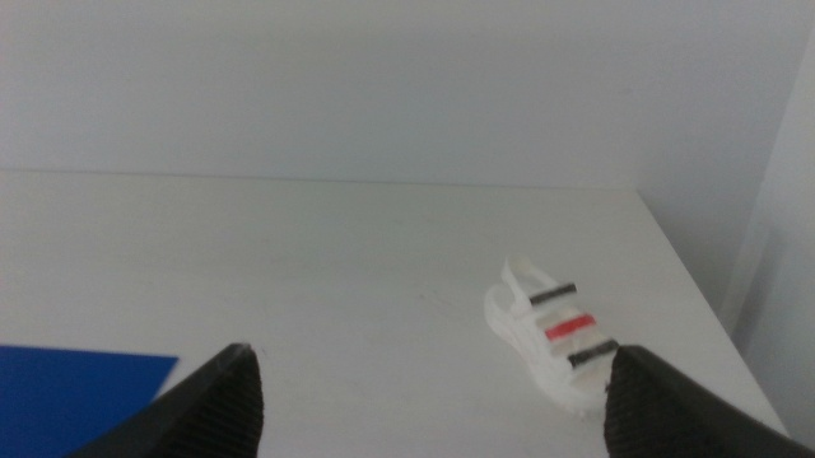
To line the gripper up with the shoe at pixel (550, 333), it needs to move 8.4 cm right.
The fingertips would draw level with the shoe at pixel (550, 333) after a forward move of 22.4 cm.
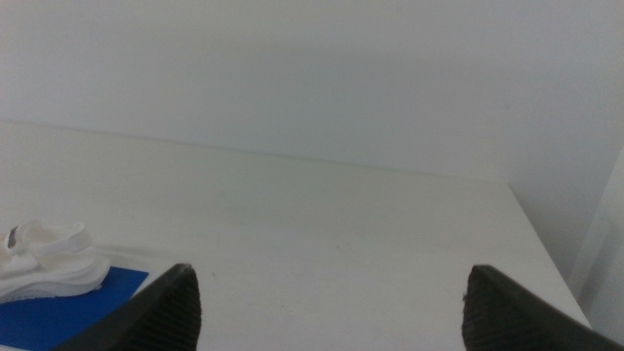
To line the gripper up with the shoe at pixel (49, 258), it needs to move 22.7 cm left.
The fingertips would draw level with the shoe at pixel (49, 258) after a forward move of 22.2 cm.
